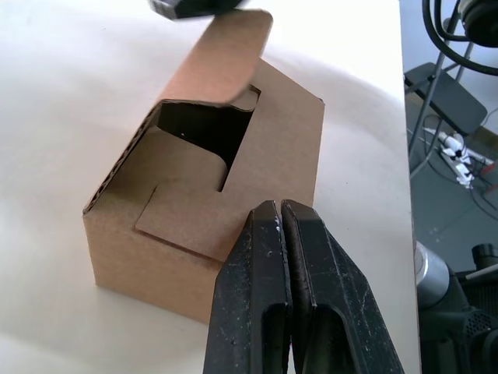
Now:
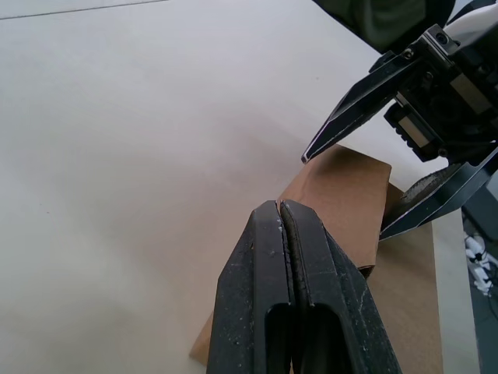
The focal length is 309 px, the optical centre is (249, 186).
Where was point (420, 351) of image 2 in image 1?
hidden
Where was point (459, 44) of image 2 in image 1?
out of view
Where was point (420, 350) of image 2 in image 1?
hidden
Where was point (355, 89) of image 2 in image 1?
out of view
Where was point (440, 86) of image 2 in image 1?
out of view
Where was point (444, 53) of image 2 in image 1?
out of view
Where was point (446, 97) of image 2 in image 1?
out of view
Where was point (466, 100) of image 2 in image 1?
out of view
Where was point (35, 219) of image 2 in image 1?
out of view
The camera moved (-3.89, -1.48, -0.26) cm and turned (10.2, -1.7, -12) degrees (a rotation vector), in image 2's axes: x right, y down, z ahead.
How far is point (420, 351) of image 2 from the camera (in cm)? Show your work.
Same point in image 1: hidden, so can't triangulate
Estimated depth ≈ 10.5 cm
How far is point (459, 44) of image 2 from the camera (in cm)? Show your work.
Same point in image 1: out of view, so can't triangulate
Estimated depth ≈ 14.3 cm
